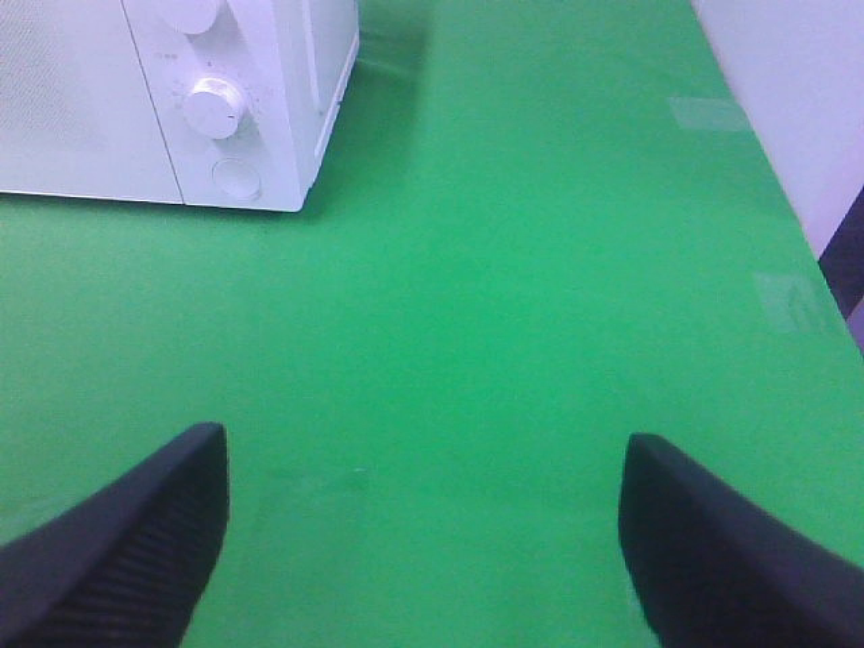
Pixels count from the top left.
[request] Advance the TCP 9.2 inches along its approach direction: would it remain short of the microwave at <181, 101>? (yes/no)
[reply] Yes
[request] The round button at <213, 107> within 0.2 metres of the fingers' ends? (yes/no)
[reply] No
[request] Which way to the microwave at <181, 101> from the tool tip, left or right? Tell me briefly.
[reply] To bring the tool in line with the microwave at <181, 101>, nudge it left.
